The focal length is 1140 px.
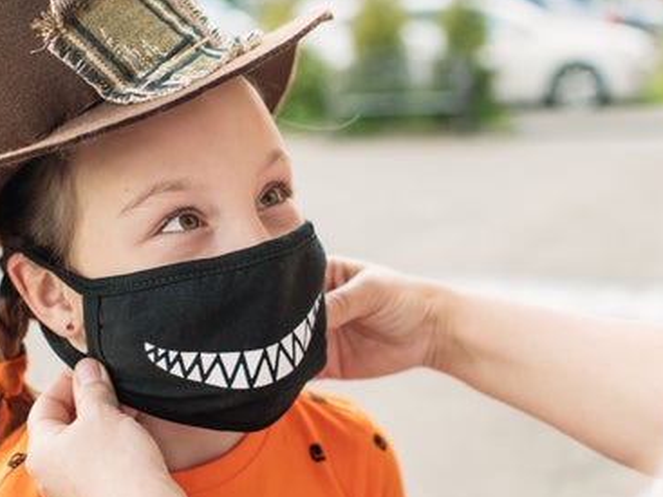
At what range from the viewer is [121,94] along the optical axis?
150cm

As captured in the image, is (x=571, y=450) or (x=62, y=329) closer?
(x=62, y=329)

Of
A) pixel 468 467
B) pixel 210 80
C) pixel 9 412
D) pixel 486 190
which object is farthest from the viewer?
pixel 486 190

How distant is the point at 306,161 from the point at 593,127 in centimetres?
394

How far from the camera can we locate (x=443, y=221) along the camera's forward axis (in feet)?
25.8

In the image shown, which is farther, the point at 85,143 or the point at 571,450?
the point at 571,450

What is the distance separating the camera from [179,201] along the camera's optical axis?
1.56m

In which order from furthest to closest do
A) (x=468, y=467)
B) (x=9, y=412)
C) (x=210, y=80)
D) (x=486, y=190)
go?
(x=486, y=190) → (x=468, y=467) → (x=9, y=412) → (x=210, y=80)

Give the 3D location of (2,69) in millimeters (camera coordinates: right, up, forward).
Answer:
(-435, 236, 1509)

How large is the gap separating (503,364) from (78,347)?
67 centimetres

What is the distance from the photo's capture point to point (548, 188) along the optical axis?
30.0 ft

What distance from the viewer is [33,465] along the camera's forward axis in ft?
4.42

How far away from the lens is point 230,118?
1.60 m

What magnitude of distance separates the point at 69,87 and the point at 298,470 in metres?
0.67

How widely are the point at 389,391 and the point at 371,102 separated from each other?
8037mm

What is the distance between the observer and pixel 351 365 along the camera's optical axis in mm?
1962

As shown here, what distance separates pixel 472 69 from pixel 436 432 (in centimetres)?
849

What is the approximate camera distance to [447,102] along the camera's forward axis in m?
12.5

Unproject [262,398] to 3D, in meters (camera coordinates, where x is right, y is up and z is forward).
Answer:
(-0.09, -0.21, 1.58)

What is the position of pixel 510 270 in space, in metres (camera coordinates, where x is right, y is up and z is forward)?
(1.01, -0.12, 6.50)

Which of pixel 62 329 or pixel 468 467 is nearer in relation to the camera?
pixel 62 329

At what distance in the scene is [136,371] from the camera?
157 cm

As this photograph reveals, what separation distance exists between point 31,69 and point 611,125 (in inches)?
478
